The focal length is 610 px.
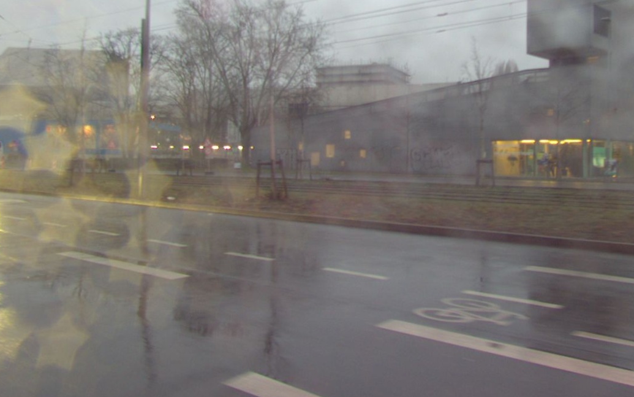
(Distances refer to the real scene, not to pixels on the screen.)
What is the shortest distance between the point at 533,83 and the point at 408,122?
1154 centimetres

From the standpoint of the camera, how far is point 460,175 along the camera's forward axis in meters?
46.2

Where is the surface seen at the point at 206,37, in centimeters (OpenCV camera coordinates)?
(-1136, -1618, 6294)

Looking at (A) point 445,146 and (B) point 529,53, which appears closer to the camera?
(B) point 529,53

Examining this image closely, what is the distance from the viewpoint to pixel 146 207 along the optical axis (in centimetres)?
1618

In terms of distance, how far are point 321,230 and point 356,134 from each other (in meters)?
43.6

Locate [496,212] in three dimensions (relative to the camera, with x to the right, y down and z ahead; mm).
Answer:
(3819, 294, 12775)

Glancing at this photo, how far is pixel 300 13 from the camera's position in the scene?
15.4 m

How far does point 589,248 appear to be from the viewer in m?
8.43

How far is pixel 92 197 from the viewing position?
18.7m

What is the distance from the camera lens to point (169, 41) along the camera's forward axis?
61.2 meters

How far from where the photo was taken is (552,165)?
116 feet

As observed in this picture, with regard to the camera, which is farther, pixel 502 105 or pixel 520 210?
pixel 502 105

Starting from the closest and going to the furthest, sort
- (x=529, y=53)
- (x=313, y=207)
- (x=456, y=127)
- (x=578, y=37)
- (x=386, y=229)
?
1. (x=386, y=229)
2. (x=313, y=207)
3. (x=578, y=37)
4. (x=529, y=53)
5. (x=456, y=127)

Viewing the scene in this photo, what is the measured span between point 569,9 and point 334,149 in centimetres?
2430

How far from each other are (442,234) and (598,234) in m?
2.43

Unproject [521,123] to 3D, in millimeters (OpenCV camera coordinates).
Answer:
(14609, -5172, 42225)

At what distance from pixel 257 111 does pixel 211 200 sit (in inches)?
2497

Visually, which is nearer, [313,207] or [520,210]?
[520,210]

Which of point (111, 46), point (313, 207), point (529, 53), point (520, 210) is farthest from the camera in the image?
point (111, 46)

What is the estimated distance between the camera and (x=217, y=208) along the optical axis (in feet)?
47.2

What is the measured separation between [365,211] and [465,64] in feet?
40.9

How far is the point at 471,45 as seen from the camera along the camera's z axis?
75.7 feet
